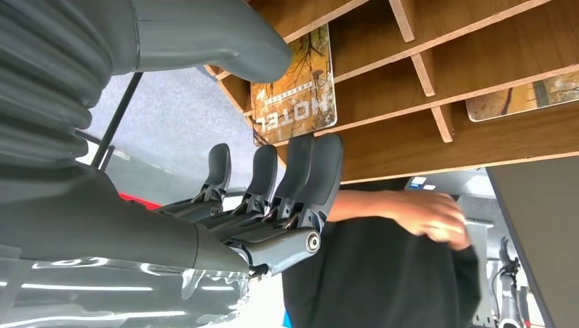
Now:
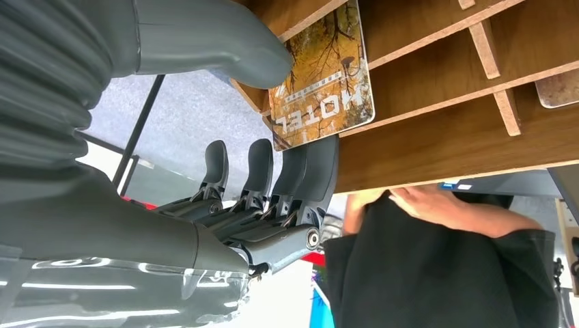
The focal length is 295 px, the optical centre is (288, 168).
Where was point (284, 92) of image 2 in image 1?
[264, 95]
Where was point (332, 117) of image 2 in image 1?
[303, 120]
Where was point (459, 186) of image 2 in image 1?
[424, 187]
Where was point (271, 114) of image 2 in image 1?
[252, 114]
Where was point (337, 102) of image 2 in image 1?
[308, 107]
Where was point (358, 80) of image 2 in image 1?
[325, 90]
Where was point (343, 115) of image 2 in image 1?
[312, 119]
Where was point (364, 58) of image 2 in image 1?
[331, 72]
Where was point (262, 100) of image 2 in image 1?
[245, 102]
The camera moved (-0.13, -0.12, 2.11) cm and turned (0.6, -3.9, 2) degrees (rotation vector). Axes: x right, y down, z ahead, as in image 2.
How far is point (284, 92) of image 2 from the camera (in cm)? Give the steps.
In image 1: (264, 95)
Lens distortion: small
With the camera's turn undone = (264, 95) rotated by (-0.6, 3.9, -2) degrees = (282, 99)
Parallax in y = 99 - 92 = 7 px, too small to triangulate
Depth by eye ~ 13.1 cm
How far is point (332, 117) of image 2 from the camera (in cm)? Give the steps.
In image 1: (303, 120)
Lens distortion: small
With the camera's turn undone = (303, 120) rotated by (-0.6, 3.9, -2) degrees = (322, 122)
Parallax in x = 322 - 332 = -10 px
Pixels from centre = 322 - 288 = 34 px
Depth = (focal length * move right - pixels from centre * move ahead) / parallax = (295 * (-0.13) - 34 * 2.11) / (-10) = (-38.35 - 71.74) / (-10) = -110.09 / (-10) = 11.0 cm
